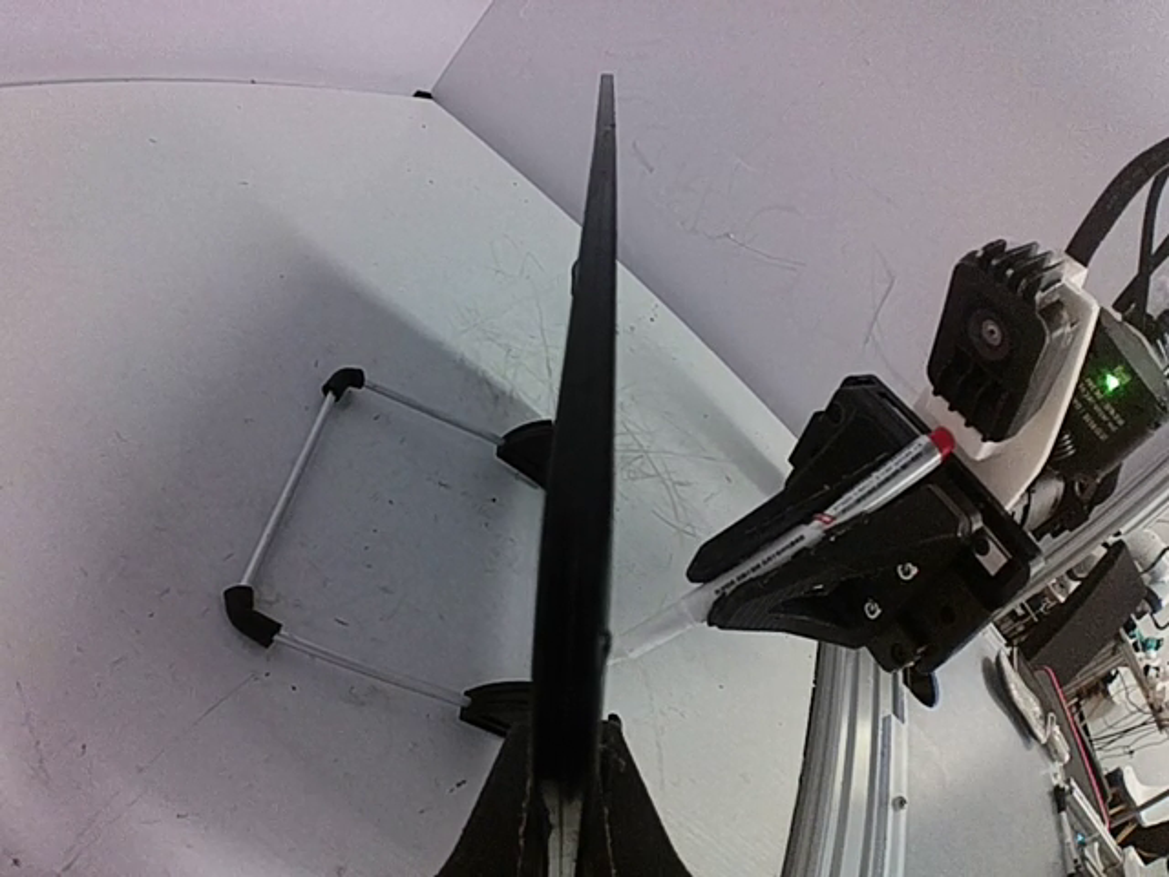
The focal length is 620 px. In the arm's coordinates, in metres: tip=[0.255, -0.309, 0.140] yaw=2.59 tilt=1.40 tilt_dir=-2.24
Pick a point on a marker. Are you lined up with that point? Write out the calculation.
Marker: at (923, 455)
Where the gripper would land if lowered straight down: (325, 857)
Error right in the picture ~ 0.094 m
Error up in the picture ~ 0.087 m
Picture right, in the arm's axes = (cos(yaw), sin(yaw)) = (cos(2.59), sin(2.59)) = (-0.852, 0.524)
Picture up, in the arm's axes = (-sin(yaw), cos(yaw)) = (-0.524, -0.852)
Move = error right * picture right + error up * picture up = 0.094 * (-0.852, 0.524) + 0.087 * (-0.524, -0.852) = (-0.126, -0.025) m
Goal = tip + move = (0.255, -0.309) + (-0.126, -0.025) = (0.129, -0.334) m
Length of the move = sqrt((-0.126)**2 + (-0.025)**2) = 0.128 m
Lined up (within 0.02 m)? 0.128 >= 0.02, so no
